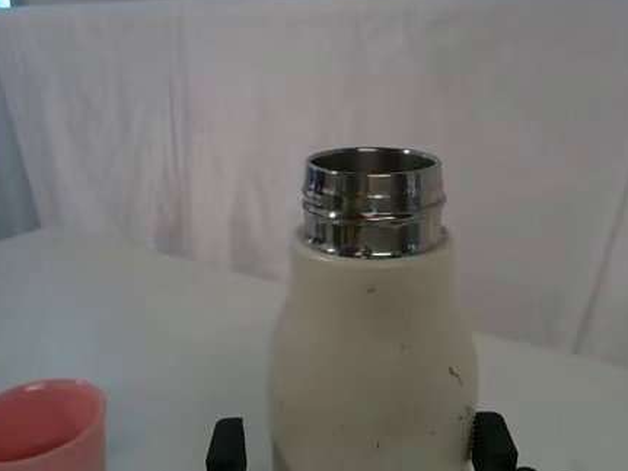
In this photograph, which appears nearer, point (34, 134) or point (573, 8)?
point (573, 8)

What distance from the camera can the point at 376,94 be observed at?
22.96 inches

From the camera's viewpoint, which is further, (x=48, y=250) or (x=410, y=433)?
(x=48, y=250)

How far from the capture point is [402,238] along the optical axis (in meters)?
0.157

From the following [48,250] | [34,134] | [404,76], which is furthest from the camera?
[34,134]

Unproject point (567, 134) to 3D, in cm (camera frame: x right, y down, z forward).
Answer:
(22.0, -8.7, 48.9)

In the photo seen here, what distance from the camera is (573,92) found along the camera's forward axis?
479 mm

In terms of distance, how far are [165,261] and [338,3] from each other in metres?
0.361

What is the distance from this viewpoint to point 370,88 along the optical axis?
586 millimetres

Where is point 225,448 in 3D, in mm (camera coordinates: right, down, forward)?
(-25, 60, 162)

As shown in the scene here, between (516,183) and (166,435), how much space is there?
1.200 ft

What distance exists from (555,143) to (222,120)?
15.35 inches

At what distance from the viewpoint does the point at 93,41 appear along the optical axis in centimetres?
79.3

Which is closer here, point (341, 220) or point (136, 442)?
point (341, 220)

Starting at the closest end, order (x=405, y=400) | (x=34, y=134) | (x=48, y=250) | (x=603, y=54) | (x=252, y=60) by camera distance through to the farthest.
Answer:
(x=405, y=400), (x=603, y=54), (x=252, y=60), (x=48, y=250), (x=34, y=134)

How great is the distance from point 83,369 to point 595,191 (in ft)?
1.505

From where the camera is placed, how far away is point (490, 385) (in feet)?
1.458

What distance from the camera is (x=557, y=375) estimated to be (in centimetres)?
45.2

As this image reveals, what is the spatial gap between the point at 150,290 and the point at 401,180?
52.3 cm

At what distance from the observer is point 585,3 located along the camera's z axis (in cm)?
46.1

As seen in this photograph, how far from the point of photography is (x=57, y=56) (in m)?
0.835

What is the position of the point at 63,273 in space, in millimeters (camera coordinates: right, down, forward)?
(-292, 45, 679)

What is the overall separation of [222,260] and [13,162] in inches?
17.42
